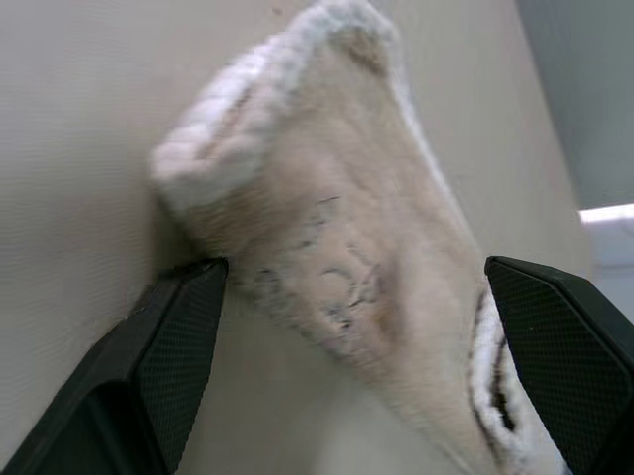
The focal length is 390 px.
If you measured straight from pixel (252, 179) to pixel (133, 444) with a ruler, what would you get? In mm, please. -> 53 millimeters
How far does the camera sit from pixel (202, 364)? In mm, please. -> 80 millimeters
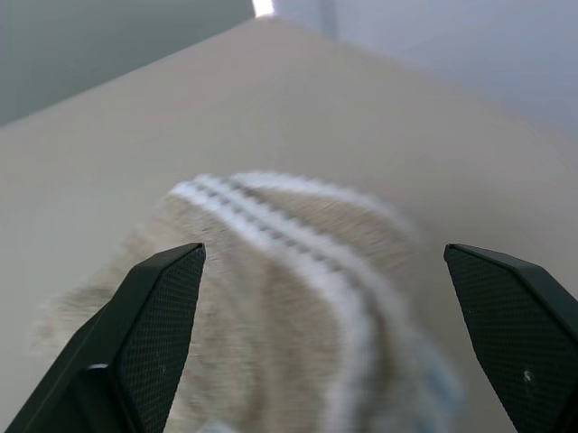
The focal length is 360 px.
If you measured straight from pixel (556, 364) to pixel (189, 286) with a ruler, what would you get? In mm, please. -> 79 millimeters
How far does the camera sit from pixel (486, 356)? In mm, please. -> 83 millimeters
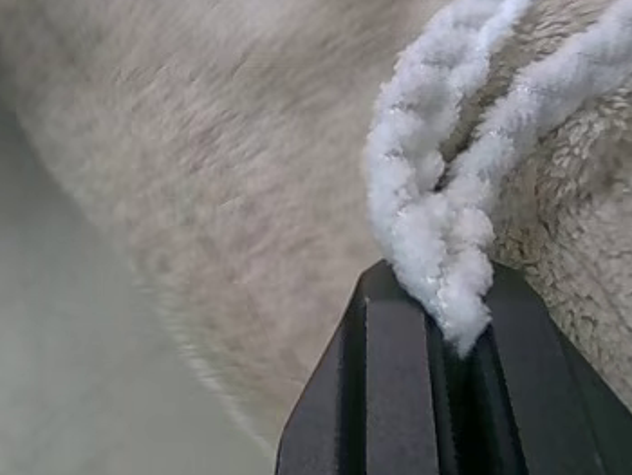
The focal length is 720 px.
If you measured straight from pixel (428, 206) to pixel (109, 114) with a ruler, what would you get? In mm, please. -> 67 millimeters
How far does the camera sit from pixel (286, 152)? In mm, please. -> 114 millimeters
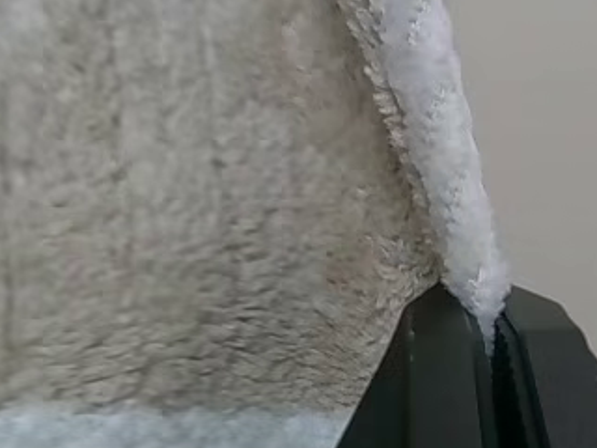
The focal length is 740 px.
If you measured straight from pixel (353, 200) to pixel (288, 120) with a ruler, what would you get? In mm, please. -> 14 millimeters
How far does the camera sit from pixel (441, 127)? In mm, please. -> 82 millimeters
